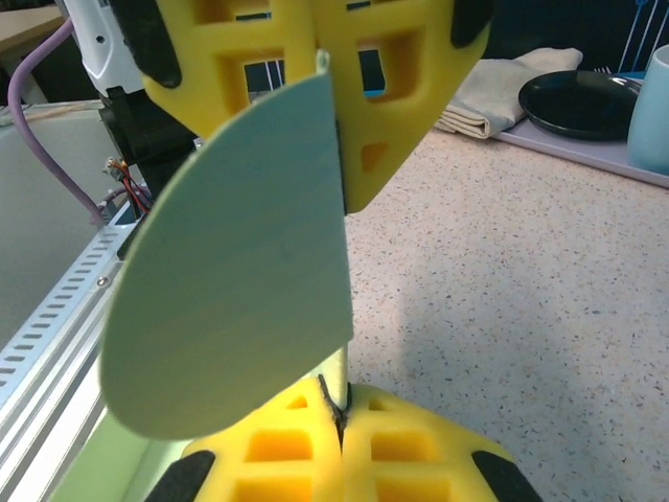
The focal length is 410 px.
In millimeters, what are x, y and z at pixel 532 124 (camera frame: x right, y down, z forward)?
(241, -159, 498)

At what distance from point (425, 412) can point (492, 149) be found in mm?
461

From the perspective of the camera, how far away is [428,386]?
10.69 inches

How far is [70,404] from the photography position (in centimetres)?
29.0

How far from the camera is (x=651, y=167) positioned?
0.40m

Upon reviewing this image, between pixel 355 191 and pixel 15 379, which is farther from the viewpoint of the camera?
pixel 15 379

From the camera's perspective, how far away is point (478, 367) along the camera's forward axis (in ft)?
0.91

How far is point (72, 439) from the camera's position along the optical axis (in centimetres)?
27.0

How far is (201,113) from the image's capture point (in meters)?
0.06

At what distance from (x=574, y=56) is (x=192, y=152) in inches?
20.41

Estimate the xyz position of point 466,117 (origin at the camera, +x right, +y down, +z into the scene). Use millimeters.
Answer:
(153, -161, 476)

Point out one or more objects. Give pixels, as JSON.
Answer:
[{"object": "box", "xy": [240, 282]}]

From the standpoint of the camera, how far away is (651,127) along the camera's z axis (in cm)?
37.8

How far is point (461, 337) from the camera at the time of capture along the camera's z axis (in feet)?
0.97

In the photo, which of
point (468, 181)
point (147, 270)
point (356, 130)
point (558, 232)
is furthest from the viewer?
point (468, 181)

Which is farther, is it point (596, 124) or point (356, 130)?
point (596, 124)

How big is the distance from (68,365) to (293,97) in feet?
1.16

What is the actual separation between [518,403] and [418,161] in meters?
0.30
